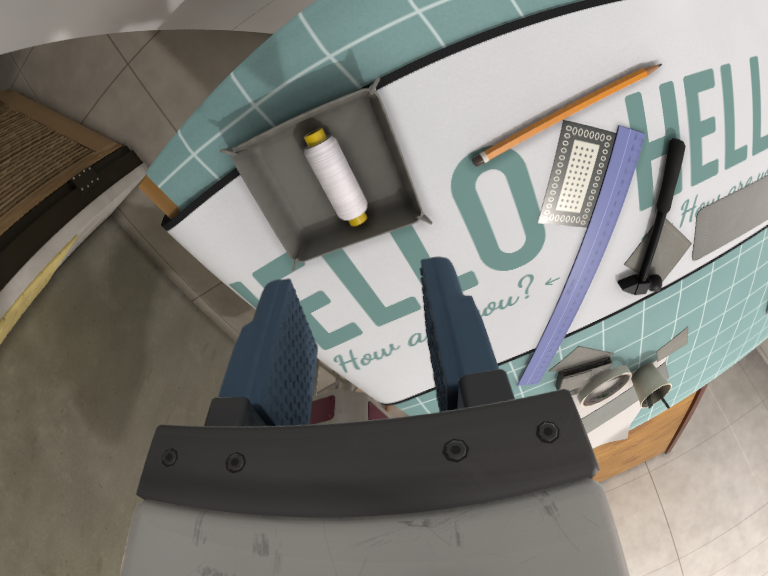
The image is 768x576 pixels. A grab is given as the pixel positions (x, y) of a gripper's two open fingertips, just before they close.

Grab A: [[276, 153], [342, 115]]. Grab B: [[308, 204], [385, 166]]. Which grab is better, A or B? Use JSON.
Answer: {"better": "B", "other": "slips"}

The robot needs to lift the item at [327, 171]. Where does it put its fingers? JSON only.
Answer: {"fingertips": [[309, 185], [368, 159]]}

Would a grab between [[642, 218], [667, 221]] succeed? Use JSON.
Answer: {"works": true}

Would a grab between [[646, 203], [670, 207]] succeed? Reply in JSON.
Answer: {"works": true}

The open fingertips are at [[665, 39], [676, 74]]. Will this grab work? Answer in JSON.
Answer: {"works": false, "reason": "misses"}

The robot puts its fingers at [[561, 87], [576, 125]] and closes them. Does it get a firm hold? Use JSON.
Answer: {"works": true}

